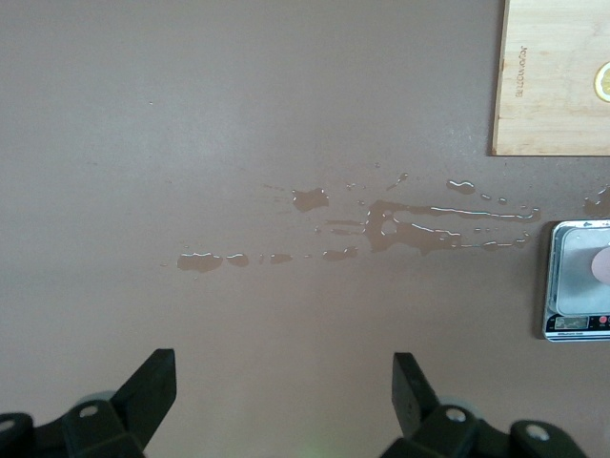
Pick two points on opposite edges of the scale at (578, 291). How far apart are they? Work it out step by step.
Physical size ≈ 20.3 cm
Opposite edges: (576, 220), (576, 341)
Apparent size = 341 - 220 = 121 px
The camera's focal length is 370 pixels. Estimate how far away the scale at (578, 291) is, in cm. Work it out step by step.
Depth = focal length · physical size / apparent size = 370 · 20.3 / 121 = 62.1 cm
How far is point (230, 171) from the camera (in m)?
0.579
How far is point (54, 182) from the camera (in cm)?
58.3
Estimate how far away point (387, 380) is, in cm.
64.7
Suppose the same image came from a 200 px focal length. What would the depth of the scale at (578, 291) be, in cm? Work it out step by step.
Depth = focal length · physical size / apparent size = 200 · 20.3 / 121 = 33.6 cm
